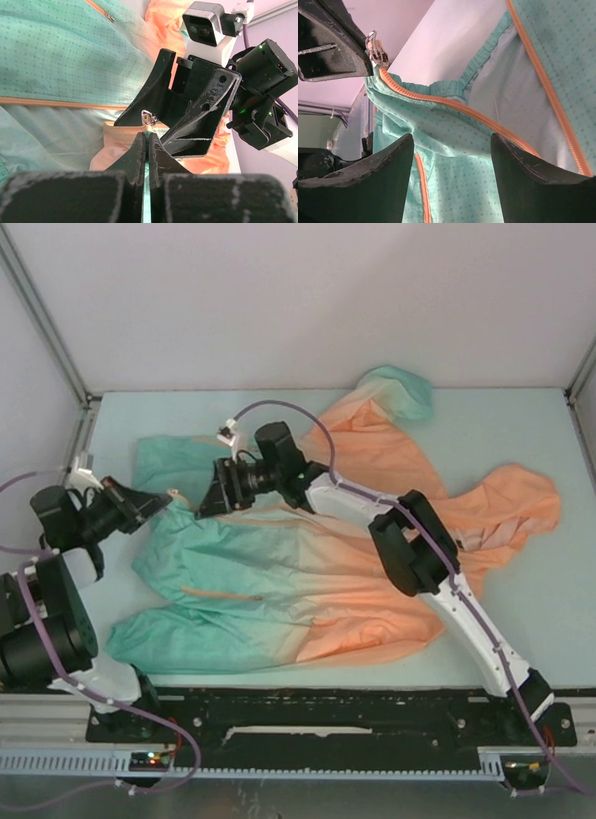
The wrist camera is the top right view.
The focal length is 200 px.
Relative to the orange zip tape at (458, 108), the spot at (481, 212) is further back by 3 cm.
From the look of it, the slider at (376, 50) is 13 cm from the camera.
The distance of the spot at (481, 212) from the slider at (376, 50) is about 16 cm.
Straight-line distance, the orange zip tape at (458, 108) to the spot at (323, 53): 12 cm.
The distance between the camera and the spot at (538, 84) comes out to 17 cm.
